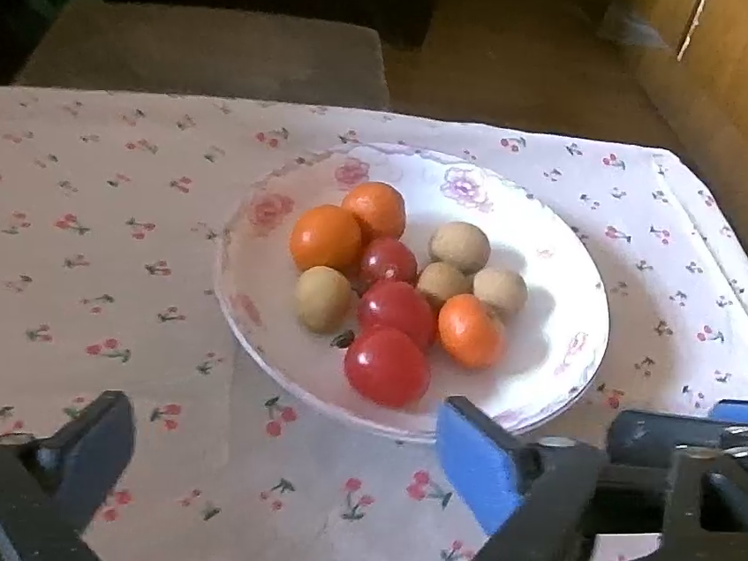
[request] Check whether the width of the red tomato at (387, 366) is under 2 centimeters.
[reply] no
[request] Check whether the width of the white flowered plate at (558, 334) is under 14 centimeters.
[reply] no
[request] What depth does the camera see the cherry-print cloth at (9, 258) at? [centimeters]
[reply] Approximately 31.4 centimeters.
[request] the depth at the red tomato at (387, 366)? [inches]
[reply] Depth: 10.2 inches.
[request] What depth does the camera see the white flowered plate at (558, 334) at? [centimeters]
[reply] 29.7 centimeters.
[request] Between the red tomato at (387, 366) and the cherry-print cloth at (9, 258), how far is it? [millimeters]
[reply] 194 millimeters
